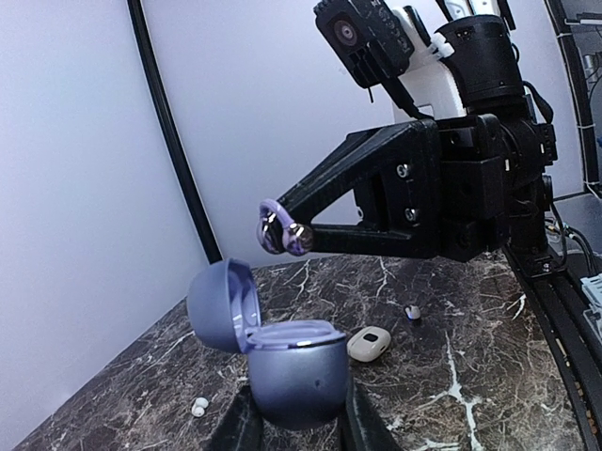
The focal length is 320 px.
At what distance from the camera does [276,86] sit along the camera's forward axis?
2.356 ft

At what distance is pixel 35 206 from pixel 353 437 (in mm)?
654

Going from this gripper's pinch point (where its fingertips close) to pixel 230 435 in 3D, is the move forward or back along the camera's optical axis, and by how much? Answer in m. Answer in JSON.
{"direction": "back", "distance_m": 0.029}

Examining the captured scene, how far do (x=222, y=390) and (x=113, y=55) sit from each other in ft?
2.719

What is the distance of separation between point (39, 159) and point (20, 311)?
0.963 feet

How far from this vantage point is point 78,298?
529 mm

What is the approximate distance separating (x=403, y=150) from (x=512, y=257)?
1.451 ft

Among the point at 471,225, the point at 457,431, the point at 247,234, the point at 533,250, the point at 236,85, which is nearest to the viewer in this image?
the point at 471,225

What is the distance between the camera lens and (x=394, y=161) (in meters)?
0.136

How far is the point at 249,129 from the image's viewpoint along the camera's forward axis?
779 mm

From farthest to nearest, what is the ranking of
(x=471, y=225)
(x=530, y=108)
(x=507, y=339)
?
1. (x=507, y=339)
2. (x=530, y=108)
3. (x=471, y=225)

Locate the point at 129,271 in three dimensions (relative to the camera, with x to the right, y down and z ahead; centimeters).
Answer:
(-37.2, 10.0, 66.4)

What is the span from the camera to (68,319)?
496mm

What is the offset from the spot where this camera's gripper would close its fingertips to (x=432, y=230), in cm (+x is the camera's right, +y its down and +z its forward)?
(6.3, -5.2, 5.1)

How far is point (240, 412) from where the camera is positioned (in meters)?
0.074

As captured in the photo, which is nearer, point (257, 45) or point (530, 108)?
point (530, 108)

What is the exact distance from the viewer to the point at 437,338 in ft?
1.147

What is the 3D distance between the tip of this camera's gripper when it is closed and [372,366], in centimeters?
29.1

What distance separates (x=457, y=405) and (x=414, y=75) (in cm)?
28.3

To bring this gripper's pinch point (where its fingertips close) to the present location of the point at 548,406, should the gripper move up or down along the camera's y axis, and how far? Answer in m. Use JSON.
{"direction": "down", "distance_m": 0.106}

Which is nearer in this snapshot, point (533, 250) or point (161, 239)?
point (533, 250)

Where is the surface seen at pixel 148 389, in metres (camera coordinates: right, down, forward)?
(-0.222, 0.249, 0.417)

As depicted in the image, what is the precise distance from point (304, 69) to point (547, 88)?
0.559 m

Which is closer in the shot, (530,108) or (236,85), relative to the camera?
(530,108)

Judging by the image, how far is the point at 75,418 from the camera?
0.365 metres

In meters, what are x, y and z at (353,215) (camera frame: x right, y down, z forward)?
(0.141, -0.026, 0.751)

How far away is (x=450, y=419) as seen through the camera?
0.235 meters
